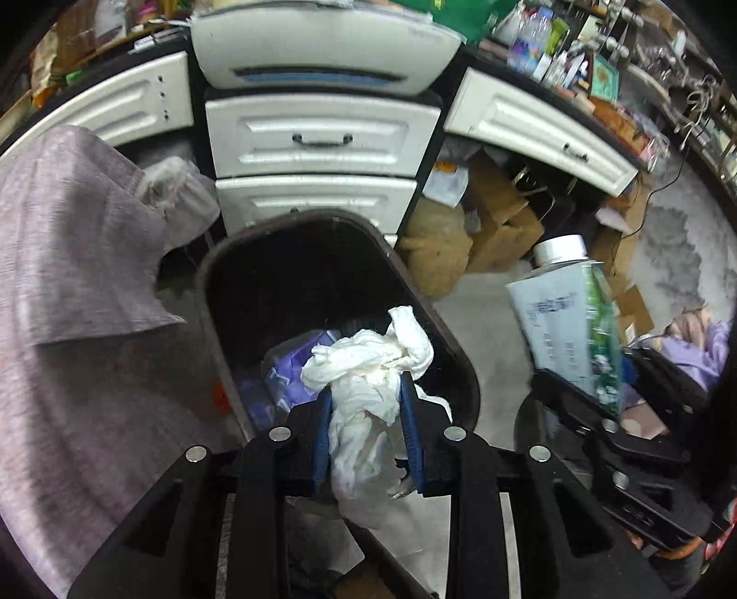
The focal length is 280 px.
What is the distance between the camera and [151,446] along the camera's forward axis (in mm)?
107

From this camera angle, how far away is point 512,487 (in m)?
0.06

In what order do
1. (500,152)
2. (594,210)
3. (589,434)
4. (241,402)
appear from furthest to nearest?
(500,152)
(594,210)
(241,402)
(589,434)

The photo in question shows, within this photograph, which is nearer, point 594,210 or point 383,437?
point 383,437

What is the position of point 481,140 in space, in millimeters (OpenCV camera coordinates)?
(243, -370, 502)

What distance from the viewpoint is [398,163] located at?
1.738 feet

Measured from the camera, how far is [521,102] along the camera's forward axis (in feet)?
1.29

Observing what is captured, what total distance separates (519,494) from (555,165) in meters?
0.80

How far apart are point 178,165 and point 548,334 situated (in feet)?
1.99

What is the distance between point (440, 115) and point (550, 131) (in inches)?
11.17

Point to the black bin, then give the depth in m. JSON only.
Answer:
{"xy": [258, 258], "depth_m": 0.309}

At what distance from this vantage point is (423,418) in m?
0.09

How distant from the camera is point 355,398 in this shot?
102mm

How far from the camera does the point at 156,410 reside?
14.1cm

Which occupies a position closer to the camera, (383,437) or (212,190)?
(383,437)

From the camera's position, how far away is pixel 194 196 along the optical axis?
1.480ft

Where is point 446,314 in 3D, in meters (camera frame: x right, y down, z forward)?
(0.259, 0.016, 0.930)

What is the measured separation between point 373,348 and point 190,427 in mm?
170
